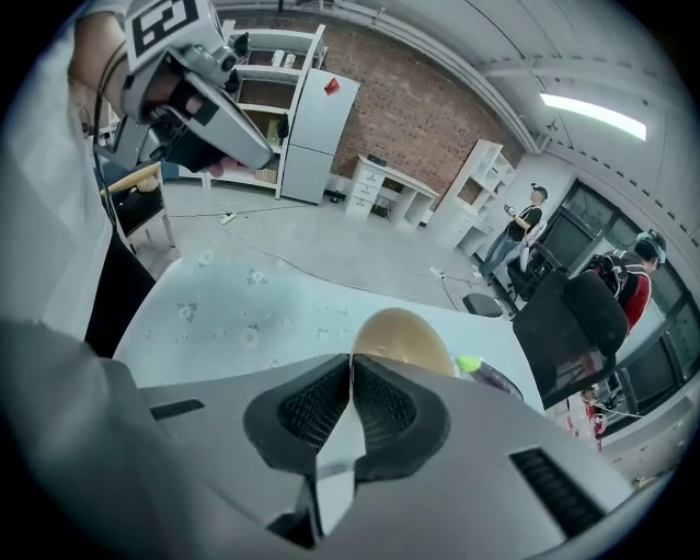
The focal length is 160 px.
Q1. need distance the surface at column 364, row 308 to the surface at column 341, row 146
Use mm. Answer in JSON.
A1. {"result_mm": 2654}

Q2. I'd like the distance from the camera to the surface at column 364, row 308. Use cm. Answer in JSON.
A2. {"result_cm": 23.5}

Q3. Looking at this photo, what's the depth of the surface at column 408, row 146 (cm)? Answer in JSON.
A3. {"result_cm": 202.2}

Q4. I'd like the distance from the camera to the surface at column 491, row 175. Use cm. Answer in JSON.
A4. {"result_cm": 206.6}

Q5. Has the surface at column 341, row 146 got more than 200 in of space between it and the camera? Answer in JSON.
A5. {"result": false}

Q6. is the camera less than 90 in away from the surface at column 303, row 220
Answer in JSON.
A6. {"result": true}

